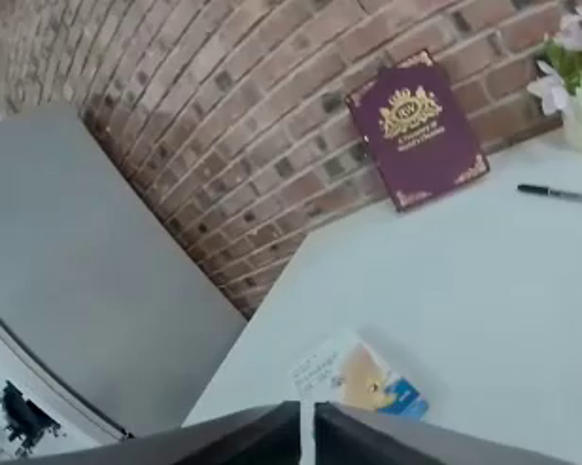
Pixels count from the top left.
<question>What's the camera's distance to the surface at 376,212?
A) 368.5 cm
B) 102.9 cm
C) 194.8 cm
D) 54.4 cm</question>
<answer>D)</answer>
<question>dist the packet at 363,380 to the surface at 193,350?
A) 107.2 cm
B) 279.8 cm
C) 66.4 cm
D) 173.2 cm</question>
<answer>C)</answer>
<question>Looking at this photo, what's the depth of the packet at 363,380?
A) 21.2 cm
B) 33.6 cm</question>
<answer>A)</answer>
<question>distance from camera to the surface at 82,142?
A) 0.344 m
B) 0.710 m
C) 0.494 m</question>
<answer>B)</answer>
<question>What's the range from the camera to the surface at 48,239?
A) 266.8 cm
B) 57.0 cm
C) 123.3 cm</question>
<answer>B)</answer>
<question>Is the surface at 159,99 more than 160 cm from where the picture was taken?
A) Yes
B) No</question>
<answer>B)</answer>
